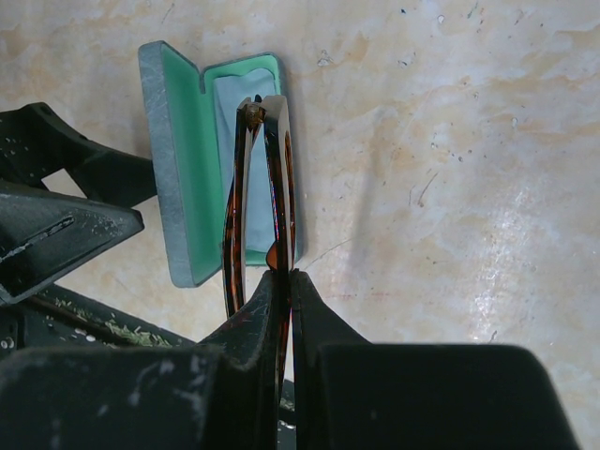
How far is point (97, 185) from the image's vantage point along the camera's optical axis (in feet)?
0.940

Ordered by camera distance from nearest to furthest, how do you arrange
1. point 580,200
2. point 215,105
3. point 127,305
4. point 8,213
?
1. point 8,213
2. point 580,200
3. point 215,105
4. point 127,305

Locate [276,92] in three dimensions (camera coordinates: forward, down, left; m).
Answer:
(0.277, -0.102, 0.018)

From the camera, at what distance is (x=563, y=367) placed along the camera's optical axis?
25.3cm

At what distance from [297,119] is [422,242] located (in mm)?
133

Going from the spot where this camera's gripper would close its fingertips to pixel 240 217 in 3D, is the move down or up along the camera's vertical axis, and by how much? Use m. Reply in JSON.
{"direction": "up", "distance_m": 0.024}

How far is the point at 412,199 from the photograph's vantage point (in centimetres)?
26.8

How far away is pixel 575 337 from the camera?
0.814 feet

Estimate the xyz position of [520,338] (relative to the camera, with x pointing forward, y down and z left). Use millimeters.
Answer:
(259, 79, -157)

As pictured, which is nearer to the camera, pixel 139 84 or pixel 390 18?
pixel 390 18

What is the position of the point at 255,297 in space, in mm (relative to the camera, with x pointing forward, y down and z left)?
(110, 21, 13)

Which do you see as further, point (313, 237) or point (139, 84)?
point (139, 84)

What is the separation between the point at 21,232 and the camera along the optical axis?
19.4 cm

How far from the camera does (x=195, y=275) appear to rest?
0.244 metres

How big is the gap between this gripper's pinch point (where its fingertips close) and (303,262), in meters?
0.154

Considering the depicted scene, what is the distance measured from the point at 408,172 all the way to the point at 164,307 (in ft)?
0.846

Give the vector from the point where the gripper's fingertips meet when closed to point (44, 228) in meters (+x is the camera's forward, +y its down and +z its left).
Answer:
(0.046, -0.020, 0.134)

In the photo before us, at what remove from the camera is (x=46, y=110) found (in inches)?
10.93

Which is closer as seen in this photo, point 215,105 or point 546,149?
point 546,149

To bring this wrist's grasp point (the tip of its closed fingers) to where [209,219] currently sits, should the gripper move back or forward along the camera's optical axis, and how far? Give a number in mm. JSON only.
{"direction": "forward", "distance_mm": 124}

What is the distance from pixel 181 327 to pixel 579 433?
1.086 ft

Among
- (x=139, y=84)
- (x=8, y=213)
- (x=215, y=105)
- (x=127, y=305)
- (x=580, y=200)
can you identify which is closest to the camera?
(x=8, y=213)

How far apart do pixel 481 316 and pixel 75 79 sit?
41.3 cm

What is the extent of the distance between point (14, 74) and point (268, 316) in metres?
0.437

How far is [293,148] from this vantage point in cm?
29.0

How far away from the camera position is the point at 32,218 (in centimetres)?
19.3

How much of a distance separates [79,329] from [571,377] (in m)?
0.457
